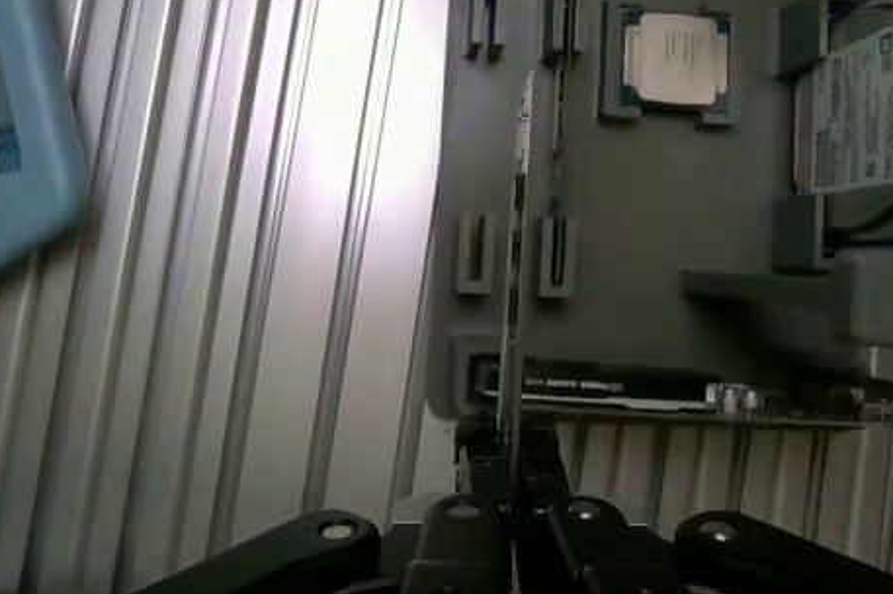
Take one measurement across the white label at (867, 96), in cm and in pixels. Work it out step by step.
Real size ≈ 6.1 cm
Edge pixels: (866, 187), (868, 38)
Size in pixels = √((868 − 866)² + (187 − 38)²) = 149 px
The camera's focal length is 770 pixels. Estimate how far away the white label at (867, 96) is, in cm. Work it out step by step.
Distance = focal length × real size ÷ size in pixels = 770 × 6.1 ÷ 149 = 31.5 cm
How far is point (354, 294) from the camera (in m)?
0.36
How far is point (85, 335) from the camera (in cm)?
34.4
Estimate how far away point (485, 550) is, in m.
0.10
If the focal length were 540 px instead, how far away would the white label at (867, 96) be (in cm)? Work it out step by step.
Distance = focal length × real size ÷ size in pixels = 540 × 6.1 ÷ 149 = 22.1 cm
